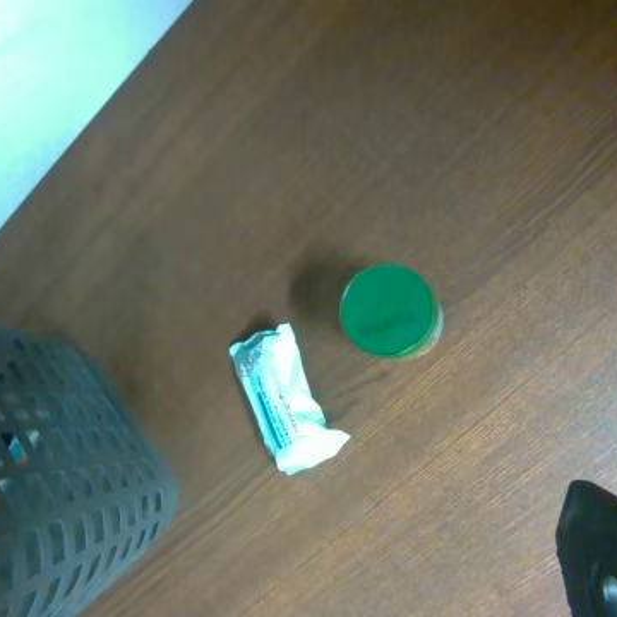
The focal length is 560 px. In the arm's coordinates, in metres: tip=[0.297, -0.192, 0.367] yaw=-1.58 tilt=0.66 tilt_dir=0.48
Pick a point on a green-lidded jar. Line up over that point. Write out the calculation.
Green-lidded jar: pixel (389, 311)
Where the gripper would land: (439, 414)
Gap right in the image ≈ -0.025 m
Gap up in the image ≈ 0.074 m
Image right, in the arm's axes = (cos(yaw), sin(yaw)) = (cos(-1.58), sin(-1.58)) = (-0.009, -1.000)
Image up, in the arm's axes = (-sin(yaw), cos(yaw)) = (1.000, -0.009)
Move = gap right × image right + gap up × image up = -0.025 × (-0.009, -1.000) + 0.074 × (1.000, -0.009) = (0.074, 0.024) m
Target = tip + move = (0.297, -0.192) + (0.074, 0.024) = (0.371, -0.168) m
Distance to move = √(0.074² + 0.024²) = 0.078 m
Already lined up (within 0.02 m)? 0.078 ≥ 0.02, so no
